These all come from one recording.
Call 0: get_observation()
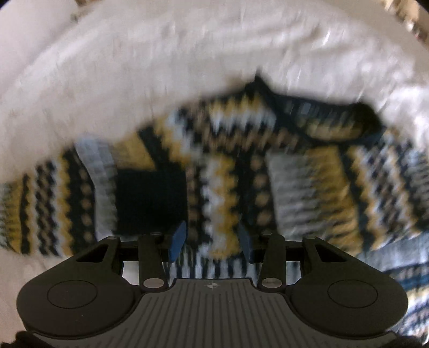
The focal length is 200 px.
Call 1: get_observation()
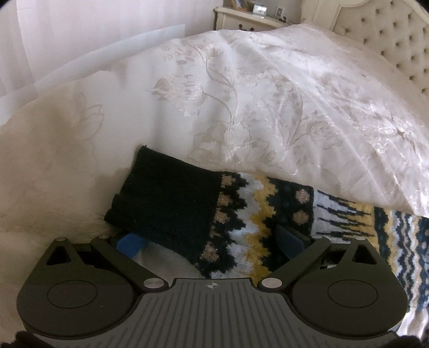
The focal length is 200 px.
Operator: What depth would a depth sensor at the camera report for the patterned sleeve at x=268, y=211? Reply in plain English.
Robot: The camera sees the patterned sleeve at x=268, y=211 at a depth of 5.6 inches.
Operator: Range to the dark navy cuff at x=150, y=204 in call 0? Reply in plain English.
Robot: Measured from the camera, the dark navy cuff at x=150, y=204 in call 0 is 6.6 inches away.
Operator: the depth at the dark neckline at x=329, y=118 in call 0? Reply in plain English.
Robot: The camera is separated from the dark neckline at x=329, y=118 in call 0 by 8.3 inches.
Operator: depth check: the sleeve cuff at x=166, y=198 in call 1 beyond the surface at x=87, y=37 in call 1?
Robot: No
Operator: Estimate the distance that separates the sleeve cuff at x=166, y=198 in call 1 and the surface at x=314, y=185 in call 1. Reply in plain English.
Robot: In the real scene, the sleeve cuff at x=166, y=198 in call 1 and the surface at x=314, y=185 in call 1 are separated by 5.2 inches, point to point.
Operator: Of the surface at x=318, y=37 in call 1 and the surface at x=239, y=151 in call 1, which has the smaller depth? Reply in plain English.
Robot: Weighing the surface at x=318, y=37 in call 1 against the surface at x=239, y=151 in call 1 for camera distance, the nearer is the surface at x=239, y=151 in call 1.
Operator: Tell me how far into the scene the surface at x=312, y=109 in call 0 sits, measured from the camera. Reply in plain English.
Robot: The distance between the camera and the surface at x=312, y=109 in call 0 comes out to 8.5 inches.
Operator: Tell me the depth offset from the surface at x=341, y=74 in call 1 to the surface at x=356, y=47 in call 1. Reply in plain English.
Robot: The difference in camera distance, the surface at x=356, y=47 in call 1 minus the surface at x=341, y=74 in call 1, is 15.5 inches.
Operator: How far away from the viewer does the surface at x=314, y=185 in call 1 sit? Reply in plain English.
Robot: From the lens, the surface at x=314, y=185 in call 1 is about 6.7 inches away.
